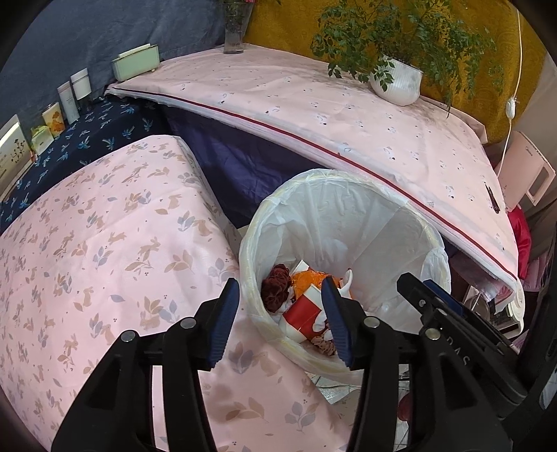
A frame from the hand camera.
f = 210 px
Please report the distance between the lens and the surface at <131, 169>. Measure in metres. 0.279 m
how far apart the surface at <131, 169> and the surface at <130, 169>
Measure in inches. 0.1 in
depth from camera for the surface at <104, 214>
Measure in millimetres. 227 mm
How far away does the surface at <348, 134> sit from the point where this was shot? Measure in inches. 12.4 in
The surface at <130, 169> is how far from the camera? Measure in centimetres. 27.9 cm
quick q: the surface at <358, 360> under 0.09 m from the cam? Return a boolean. true
